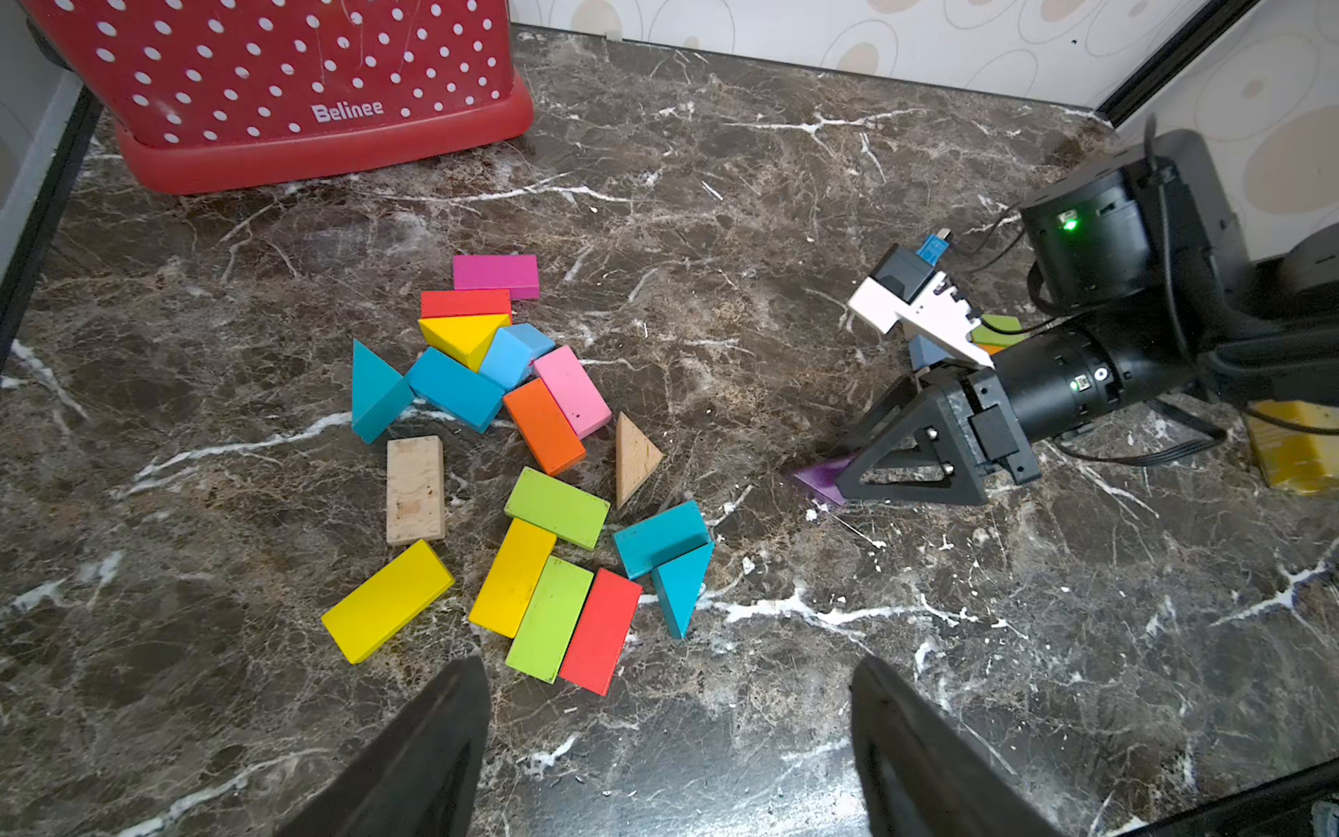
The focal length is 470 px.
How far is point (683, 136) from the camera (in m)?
0.466
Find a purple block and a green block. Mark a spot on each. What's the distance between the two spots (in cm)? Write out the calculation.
Purple block: pixel (476, 271), depth ≈ 34.7 cm
Green block: pixel (551, 617), depth ≈ 27.4 cm
Offset across the image ≈ 22.3 cm
Depth offset = 34.7 − 27.4 = 7.3 cm
Distance = √(offset across the image² + depth offset²) = √(22.3² + 7.3²) = 23.5 cm
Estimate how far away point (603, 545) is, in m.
0.309
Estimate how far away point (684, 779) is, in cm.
27.2
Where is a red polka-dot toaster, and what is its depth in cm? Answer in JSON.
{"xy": [248, 91], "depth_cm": 29.4}
